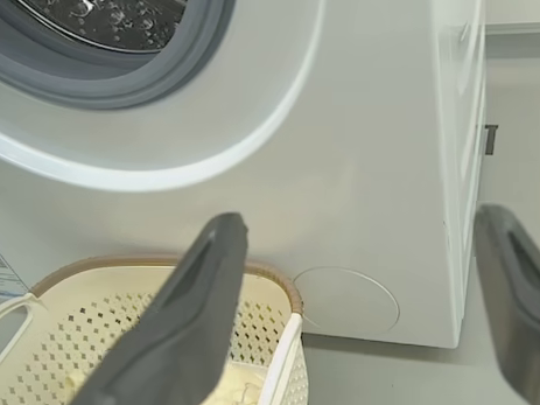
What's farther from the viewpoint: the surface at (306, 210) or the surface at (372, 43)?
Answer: The surface at (306, 210)
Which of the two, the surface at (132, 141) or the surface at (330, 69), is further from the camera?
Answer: The surface at (132, 141)
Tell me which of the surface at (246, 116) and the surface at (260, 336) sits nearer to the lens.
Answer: The surface at (246, 116)
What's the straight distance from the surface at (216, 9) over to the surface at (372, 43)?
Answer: 11.8 cm
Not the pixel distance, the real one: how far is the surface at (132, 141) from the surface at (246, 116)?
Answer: 12.7 cm
